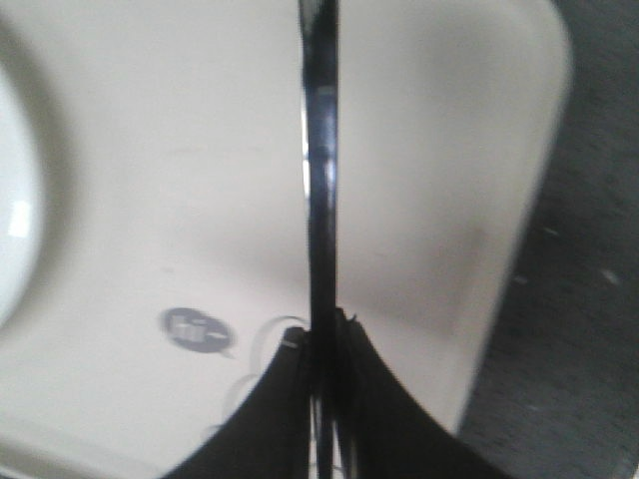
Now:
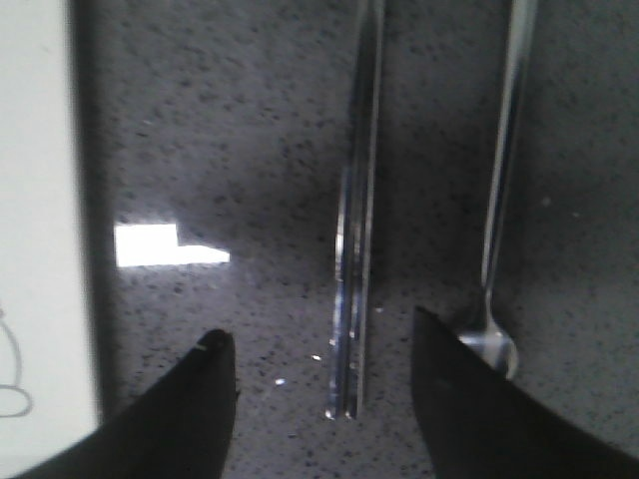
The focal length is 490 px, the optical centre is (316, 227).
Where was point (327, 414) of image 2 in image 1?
out of view
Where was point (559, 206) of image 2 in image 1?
out of view
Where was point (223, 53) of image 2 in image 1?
[606, 280]
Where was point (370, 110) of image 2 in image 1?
out of view
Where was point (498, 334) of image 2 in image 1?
out of view
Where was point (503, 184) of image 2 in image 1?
out of view
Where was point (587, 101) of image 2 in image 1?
out of view
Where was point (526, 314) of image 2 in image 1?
out of view
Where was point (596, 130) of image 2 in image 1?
out of view
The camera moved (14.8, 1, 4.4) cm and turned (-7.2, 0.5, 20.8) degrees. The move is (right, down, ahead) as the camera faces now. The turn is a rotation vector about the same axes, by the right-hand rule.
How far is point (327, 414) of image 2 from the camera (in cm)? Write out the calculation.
Same point in image 1: out of view, so can't triangulate
Depth ≈ 19.5 cm
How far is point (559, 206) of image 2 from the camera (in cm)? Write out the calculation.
Same point in image 1: out of view, so can't triangulate
Depth ≈ 18.2 cm
